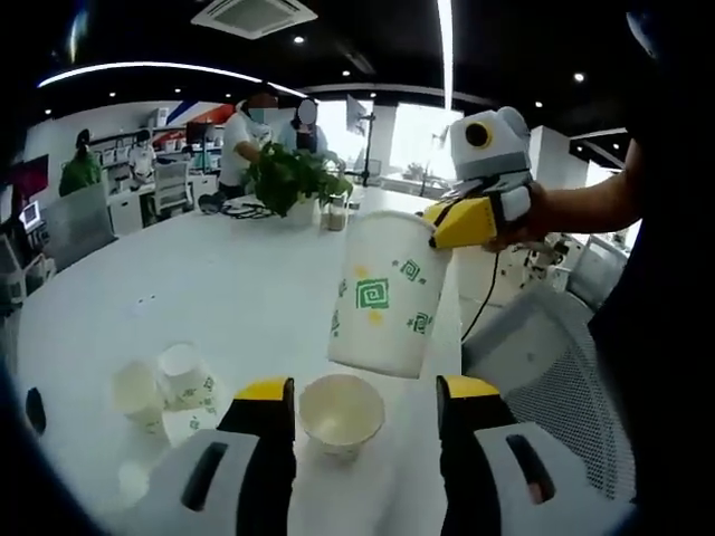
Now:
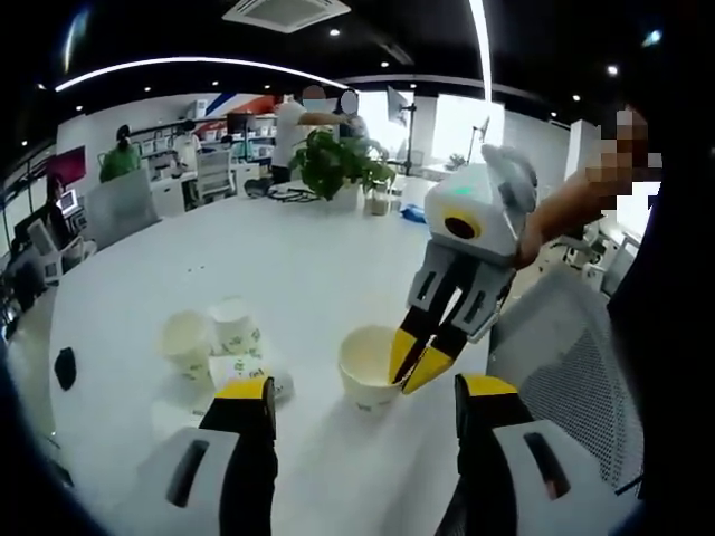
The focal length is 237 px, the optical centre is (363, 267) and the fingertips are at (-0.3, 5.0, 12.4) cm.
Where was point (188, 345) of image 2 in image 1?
[141, 403]
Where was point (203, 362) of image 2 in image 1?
[158, 420]
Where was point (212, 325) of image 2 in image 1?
[163, 378]
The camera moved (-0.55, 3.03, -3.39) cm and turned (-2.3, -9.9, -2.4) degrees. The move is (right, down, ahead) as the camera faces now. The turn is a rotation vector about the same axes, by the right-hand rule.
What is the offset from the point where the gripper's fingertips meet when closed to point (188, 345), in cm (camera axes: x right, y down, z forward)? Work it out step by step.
In image 1: (141, 403)
Lens distortion: too large to triangulate
Depth by eye: about 19.1 cm
Right of the camera: about -18.7 cm
Down from the camera: about 8.4 cm
Offset = (right, down, depth) - fingertips = (-18.7, 8.4, 19.1) - (-0.3, 5.0, 12.4) = (-18.4, 3.4, 6.7) cm
Between the fingers? no
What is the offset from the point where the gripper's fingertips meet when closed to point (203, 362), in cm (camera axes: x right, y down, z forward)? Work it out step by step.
In image 1: (158, 420)
Lens distortion: too large to triangulate
Depth by eye: about 20.0 cm
Right of the camera: about -17.5 cm
Down from the camera: about 10.4 cm
Offset = (right, down, depth) - fingertips = (-17.5, 10.4, 20.0) - (-0.3, 5.0, 12.4) = (-17.2, 5.4, 7.6) cm
Between the fingers? no
